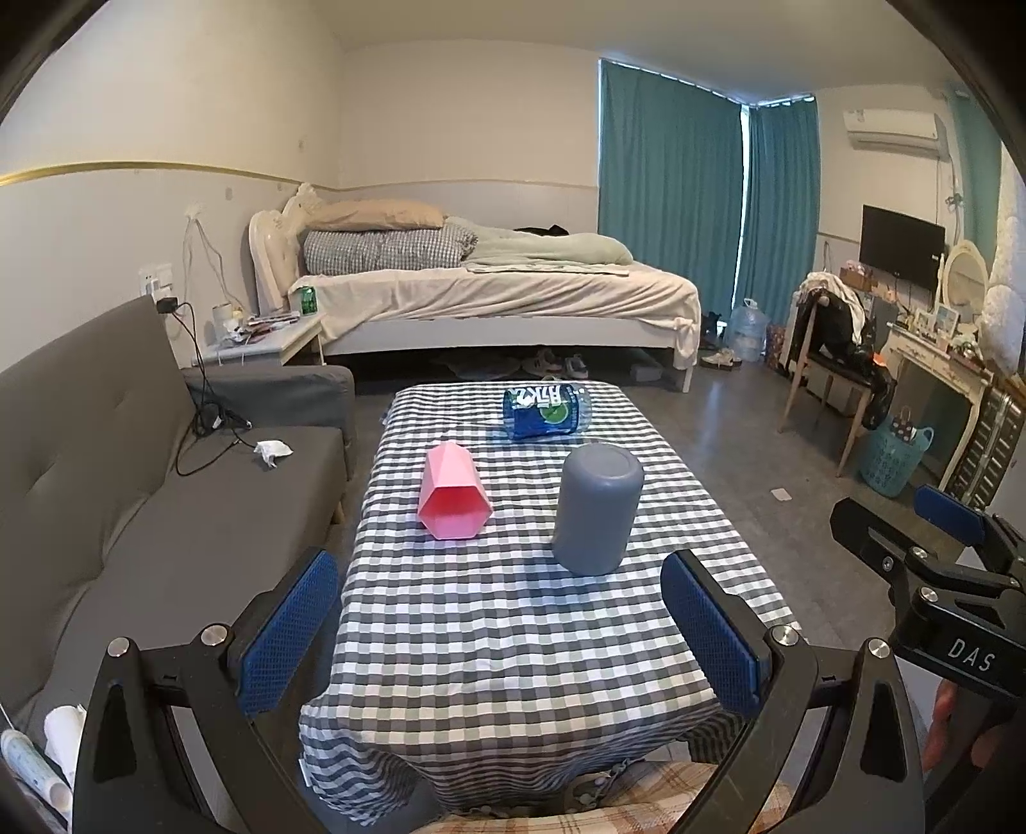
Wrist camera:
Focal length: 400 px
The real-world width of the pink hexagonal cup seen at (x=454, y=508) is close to sixty-two millimetres.
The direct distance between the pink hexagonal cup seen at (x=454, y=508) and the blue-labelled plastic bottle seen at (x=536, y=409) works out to two hundred one millimetres.
